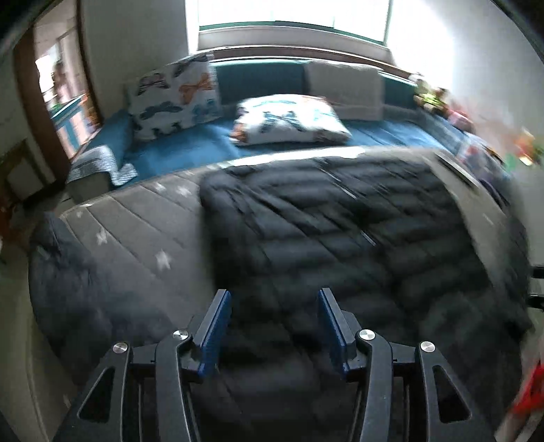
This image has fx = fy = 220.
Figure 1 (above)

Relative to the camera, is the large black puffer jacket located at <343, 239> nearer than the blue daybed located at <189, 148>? Yes
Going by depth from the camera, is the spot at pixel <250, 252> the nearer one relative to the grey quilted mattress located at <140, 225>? Yes
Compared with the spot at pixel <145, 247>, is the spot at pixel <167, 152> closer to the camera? No
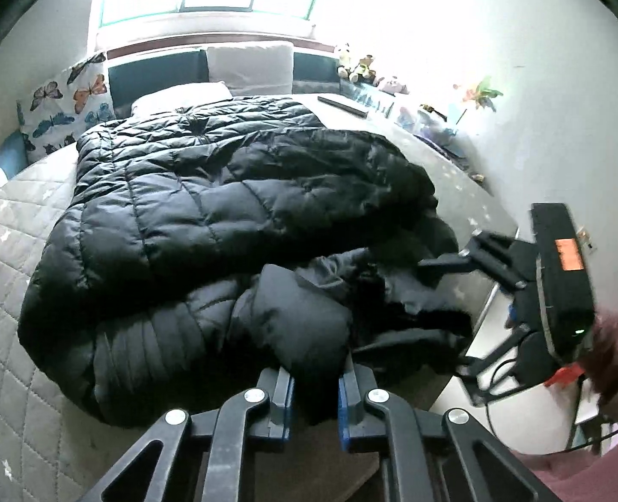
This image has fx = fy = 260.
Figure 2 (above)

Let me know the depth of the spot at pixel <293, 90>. Approximately 167.3 cm
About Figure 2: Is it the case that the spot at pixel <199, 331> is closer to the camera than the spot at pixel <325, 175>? Yes
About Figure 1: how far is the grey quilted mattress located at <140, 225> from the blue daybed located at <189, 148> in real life Approximately 85.2 cm
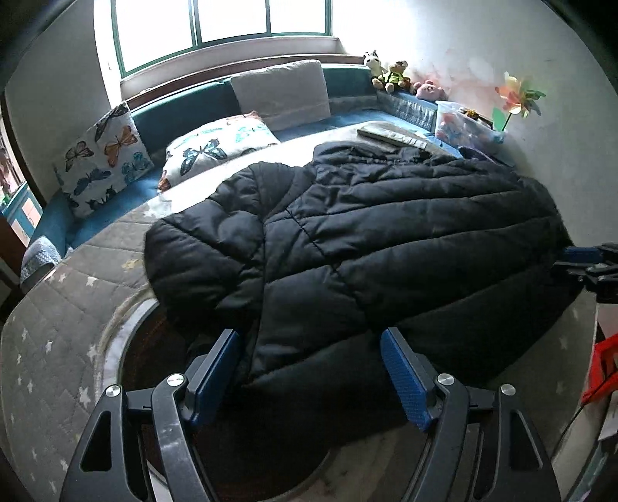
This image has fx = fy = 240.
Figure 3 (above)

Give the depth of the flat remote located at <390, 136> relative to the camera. Approximately 46.6 cm
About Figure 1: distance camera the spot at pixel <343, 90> Approximately 117.8 cm
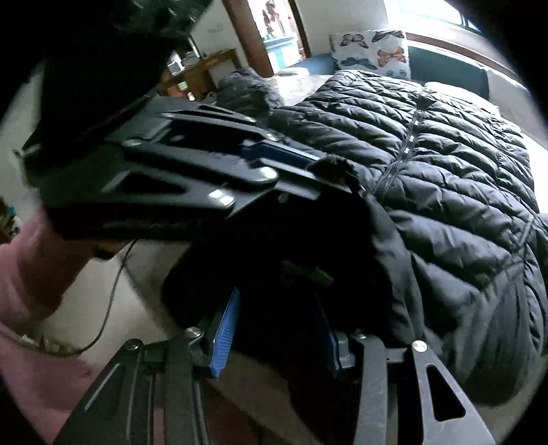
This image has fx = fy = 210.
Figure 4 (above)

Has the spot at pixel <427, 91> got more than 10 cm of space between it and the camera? Yes
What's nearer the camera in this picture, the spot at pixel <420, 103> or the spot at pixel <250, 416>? The spot at pixel <250, 416>
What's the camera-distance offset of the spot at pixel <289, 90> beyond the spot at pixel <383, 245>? Approximately 35.4 cm
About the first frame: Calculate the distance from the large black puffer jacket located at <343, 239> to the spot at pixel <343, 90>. Approximately 134.7 cm
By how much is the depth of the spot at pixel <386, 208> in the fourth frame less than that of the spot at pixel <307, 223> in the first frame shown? 9.8 cm
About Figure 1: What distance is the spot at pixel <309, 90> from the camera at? Approximately 120.8 cm
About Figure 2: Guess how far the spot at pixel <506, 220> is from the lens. Approximately 45.6 cm
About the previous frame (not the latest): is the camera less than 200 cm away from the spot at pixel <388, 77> Yes
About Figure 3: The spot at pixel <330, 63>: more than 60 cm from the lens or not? Yes
